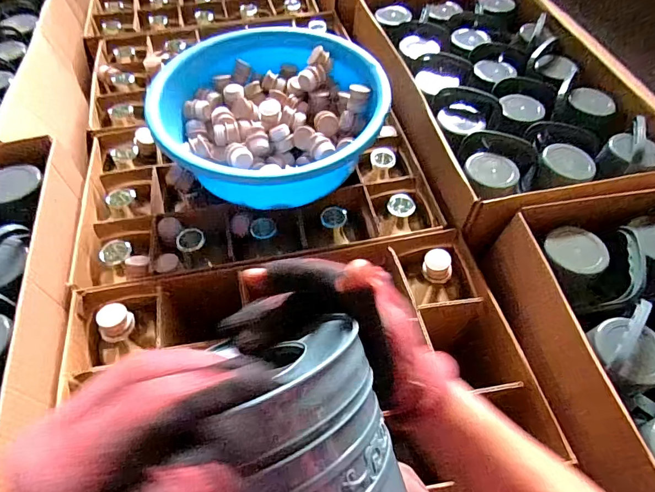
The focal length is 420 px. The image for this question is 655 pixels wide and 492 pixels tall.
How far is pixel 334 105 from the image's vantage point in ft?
2.593

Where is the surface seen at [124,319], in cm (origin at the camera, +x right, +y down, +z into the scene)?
(-27.8, 10.1, 58.1)

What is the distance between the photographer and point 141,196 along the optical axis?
2.425 feet

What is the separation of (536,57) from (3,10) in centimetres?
121.4

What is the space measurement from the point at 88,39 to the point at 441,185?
90.3 cm

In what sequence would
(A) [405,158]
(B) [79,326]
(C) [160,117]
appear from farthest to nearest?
1. (A) [405,158]
2. (C) [160,117]
3. (B) [79,326]

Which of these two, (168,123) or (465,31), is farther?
(465,31)

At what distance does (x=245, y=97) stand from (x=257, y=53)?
0.329ft

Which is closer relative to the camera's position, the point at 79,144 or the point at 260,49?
the point at 260,49

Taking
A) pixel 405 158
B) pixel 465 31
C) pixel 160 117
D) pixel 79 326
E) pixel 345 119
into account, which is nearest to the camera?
pixel 79 326

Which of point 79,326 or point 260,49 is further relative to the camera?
point 260,49

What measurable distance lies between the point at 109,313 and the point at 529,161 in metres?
0.696

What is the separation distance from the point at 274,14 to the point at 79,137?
56.8cm

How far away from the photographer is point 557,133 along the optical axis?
80.6 cm

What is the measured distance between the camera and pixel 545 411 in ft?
1.734

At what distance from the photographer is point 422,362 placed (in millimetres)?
279

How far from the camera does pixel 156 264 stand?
2.153 ft

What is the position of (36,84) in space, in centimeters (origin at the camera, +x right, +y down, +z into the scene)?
(-56.0, -31.0, 81.5)

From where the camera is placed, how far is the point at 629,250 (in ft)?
1.936

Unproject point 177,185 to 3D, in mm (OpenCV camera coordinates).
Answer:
(-256, -103, 725)

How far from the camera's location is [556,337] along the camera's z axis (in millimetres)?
548

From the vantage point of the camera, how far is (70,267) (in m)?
0.648

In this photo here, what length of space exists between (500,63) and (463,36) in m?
0.109
